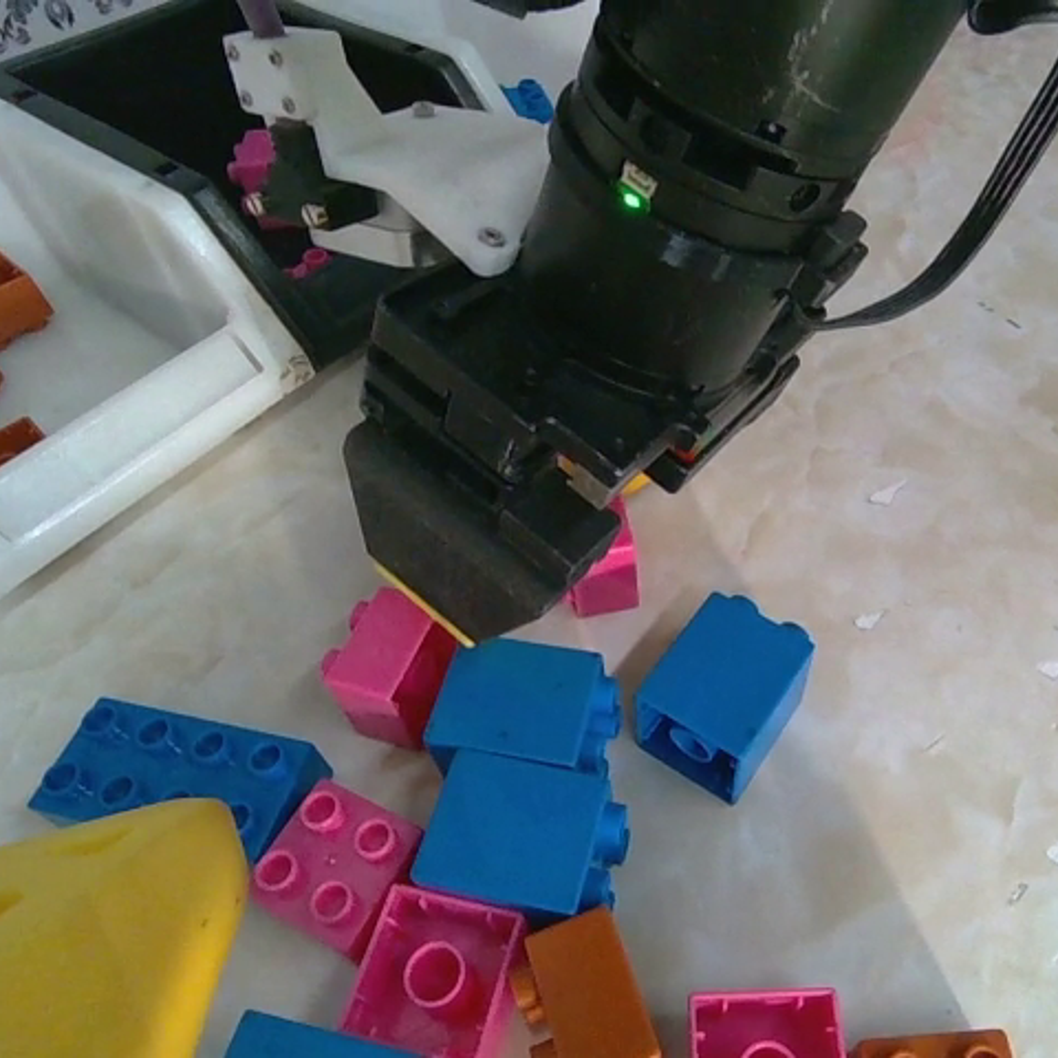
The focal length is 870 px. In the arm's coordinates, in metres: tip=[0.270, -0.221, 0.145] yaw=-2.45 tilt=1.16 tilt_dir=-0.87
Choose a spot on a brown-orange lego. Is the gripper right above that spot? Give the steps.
Brown-orange lego: at (576, 990)
Where the gripper would land: (667, 1039)
Error right in the image ≈ -0.019 m
Error up in the image ≈ 0.009 m
Image right, in the arm's axes = (cos(yaw), sin(yaw)) = (cos(-2.45), sin(-2.45)) = (-0.770, -0.638)
Image up, in the arm's axes = (-sin(yaw), cos(yaw)) = (0.638, -0.770)
Move = error right × image right + error up × image up = -0.019 × (-0.770, -0.638) + 0.009 × (0.638, -0.770) = (0.020, 0.005) m
Target = tip + move = (0.270, -0.221) + (0.020, 0.005) = (0.290, -0.216) m
Distance to move = √(0.020² + 0.005²) = 0.021 m
Lined up (within 0.02 m)? 0.021 ≥ 0.02, so no
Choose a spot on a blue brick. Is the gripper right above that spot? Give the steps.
Blue brick: at (527, 836)
Where the gripper would land: (667, 1039)
Error right in the image ≈ -0.031 m
Error up in the image ≈ 0.040 m
Image right, in the arm's axes = (cos(yaw), sin(yaw)) = (cos(-2.45), sin(-2.45)) = (-0.770, -0.638)
Image up, in the arm's axes = (-sin(yaw), cos(yaw)) = (0.638, -0.770)
Move = error right × image right + error up × image up = -0.031 × (-0.770, -0.638) + 0.040 × (0.638, -0.770) = (0.049, -0.011) m
Target = tip + move = (0.270, -0.221) + (0.049, -0.011) = (0.319, -0.232) m
Distance to move = √(0.049² + (-0.011)²) = 0.050 m
Lined up (within 0.02 m)? 0.050 ≥ 0.02, so no
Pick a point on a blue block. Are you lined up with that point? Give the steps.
Blue block: at (724, 693)
Where the gripper would land: (667, 1039)
Error right in the image ≈ 0.013 m
Error up in the image ≈ 0.077 m
Image right, in the arm's axes = (cos(yaw), sin(yaw)) = (cos(-2.45), sin(-2.45)) = (-0.770, -0.638)
Image up, in the arm's axes = (-sin(yaw), cos(yaw)) = (0.638, -0.770)
Move = error right × image right + error up × image up = 0.013 × (-0.770, -0.638) + 0.077 × (0.638, -0.770) = (0.039, -0.068) m
Target = tip + move = (0.270, -0.221) + (0.039, -0.068) = (0.309, -0.289) m
Distance to move = √(0.039² + (-0.068)²) = 0.078 m
Lined up (within 0.02 m)? 0.078 ≥ 0.02, so no
